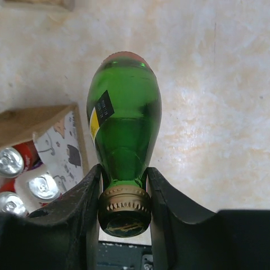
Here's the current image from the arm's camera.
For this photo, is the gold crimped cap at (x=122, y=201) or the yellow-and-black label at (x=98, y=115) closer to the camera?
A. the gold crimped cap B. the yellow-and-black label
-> A.
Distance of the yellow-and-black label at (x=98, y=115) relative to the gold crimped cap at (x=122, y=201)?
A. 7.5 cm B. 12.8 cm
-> A.
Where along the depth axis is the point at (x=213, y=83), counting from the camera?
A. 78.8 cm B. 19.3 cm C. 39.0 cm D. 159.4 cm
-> C.
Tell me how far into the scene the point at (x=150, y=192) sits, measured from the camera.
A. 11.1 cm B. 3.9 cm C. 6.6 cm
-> A.
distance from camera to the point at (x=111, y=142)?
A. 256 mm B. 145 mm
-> B.
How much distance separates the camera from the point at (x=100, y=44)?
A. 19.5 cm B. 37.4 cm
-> B.
